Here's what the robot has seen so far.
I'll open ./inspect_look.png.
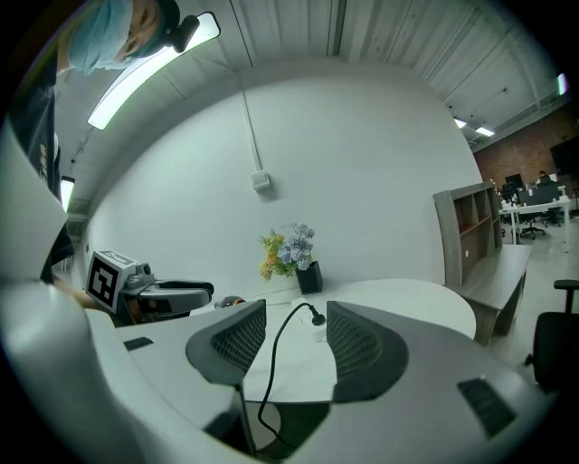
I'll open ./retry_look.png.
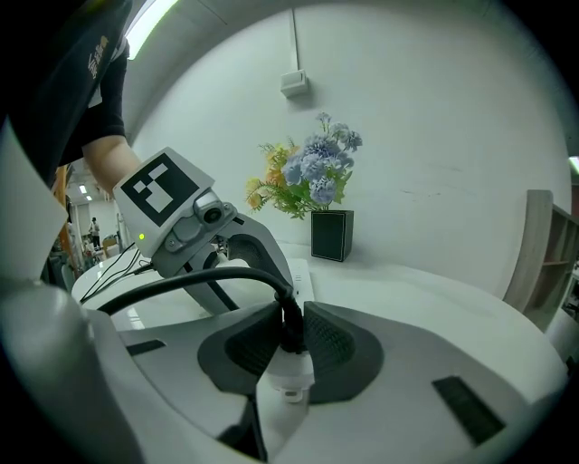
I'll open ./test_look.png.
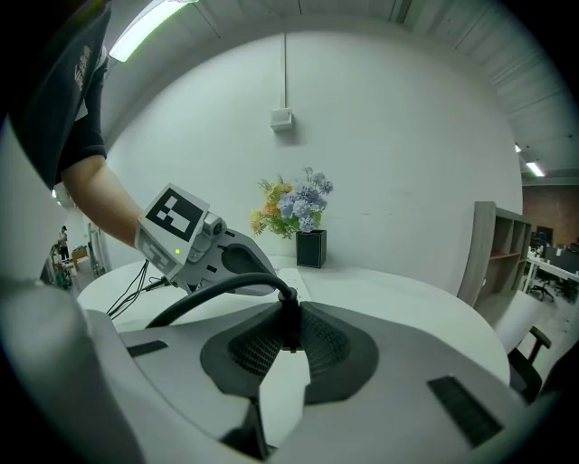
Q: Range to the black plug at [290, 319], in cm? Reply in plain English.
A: The depth of the black plug at [290, 319] is 10.2 cm.
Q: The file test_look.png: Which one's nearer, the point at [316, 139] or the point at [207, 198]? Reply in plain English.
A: Comparing the point at [316, 139] and the point at [207, 198], the smaller distance from the camera belongs to the point at [316, 139].
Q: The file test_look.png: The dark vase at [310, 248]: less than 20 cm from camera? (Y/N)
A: N.
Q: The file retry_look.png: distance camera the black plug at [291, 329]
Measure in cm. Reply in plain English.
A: Looking through the camera, the black plug at [291, 329] is about 10.0 cm away.
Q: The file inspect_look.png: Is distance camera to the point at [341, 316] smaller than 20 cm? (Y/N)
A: Y.
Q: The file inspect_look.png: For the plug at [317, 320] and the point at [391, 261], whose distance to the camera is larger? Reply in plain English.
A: As for the plug at [317, 320] and the point at [391, 261], the farther away is the point at [391, 261].
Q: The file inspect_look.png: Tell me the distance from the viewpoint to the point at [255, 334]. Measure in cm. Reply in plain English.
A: From where the picture was taken, the point at [255, 334] is about 8.5 cm away.
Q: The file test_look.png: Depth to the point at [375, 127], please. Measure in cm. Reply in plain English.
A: The range from the camera to the point at [375, 127] is 45.1 cm.
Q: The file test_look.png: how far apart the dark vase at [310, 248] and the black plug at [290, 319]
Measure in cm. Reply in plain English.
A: The vector from the dark vase at [310, 248] to the black plug at [290, 319] has a length of 35.8 cm.
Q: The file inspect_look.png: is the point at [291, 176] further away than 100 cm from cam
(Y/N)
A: N.
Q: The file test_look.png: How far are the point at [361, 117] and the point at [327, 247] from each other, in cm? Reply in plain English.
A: The 3D distance between the point at [361, 117] and the point at [327, 247] comes to 59.4 cm.
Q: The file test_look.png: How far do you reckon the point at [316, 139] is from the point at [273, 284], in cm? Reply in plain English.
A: In the real scene, the point at [316, 139] and the point at [273, 284] are separated by 59.9 cm, point to point.
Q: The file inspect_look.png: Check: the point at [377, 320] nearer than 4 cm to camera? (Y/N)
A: N.
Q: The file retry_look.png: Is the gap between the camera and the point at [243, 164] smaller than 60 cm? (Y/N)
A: Y.
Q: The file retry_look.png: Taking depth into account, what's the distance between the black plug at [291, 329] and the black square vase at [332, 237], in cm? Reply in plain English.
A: The black plug at [291, 329] and the black square vase at [332, 237] are 25.0 cm apart.
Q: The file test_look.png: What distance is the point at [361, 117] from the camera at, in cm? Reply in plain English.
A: The point at [361, 117] lies at roughly 45.4 cm from the camera.
